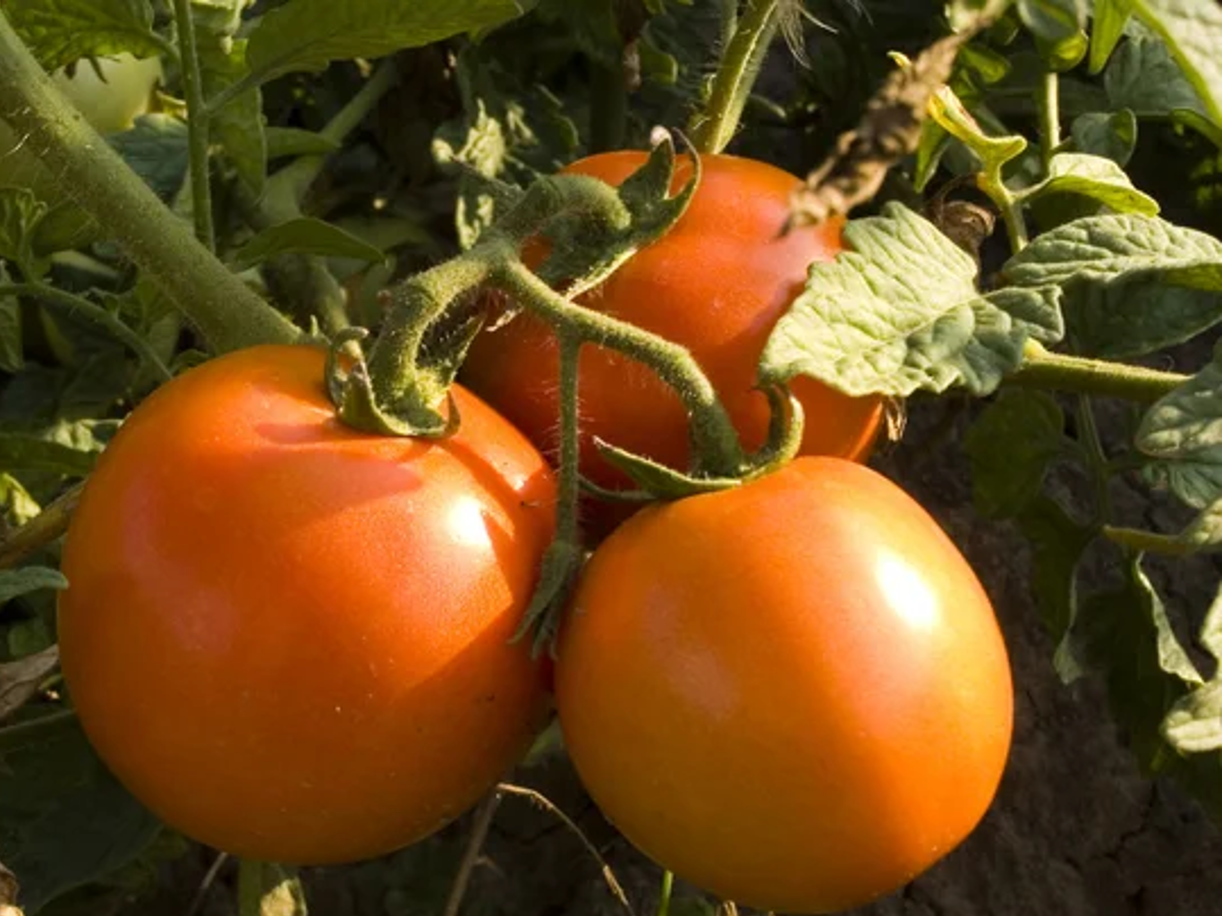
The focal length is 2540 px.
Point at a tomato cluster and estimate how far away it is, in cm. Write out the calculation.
Location: (427, 570)
Edge pixels: (73, 583), (998, 631)
Size in pixels = sqrt((998 - 73)^2 + (631 - 583)^2) = 926 px
Actual size ≈ 13.2 cm
Depth = focal length * actual size / size in pixels = 2540 * 13.2 / 926 = 36.2 cm
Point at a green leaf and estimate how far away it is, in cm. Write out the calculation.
Location: (905, 316)
Edge pixels: (778, 323), (1059, 314)
Size in pixels = sqrt((1059 - 778)^2 + (323 - 314)^2) = 281 px
Actual size ≈ 4.2 cm
Depth = focal length * actual size / size in pixels = 2540 * 4.2 / 281 = 38.0 cm
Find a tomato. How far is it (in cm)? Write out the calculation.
Location: (304, 611)
Edge pixels: (128, 420), (477, 796)
Size in pixels = sqrt((477 - 128)^2 + (796 - 420)^2) = 513 px
Actual size ≈ 7.4 cm
Depth = focal length * actual size / size in pixels = 2540 * 7.4 / 513 = 36.6 cm
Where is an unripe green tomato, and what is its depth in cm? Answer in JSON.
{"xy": [3, 141], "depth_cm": 50.0}
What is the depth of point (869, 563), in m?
0.358
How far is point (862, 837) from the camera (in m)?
0.355
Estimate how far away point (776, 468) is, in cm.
37.4
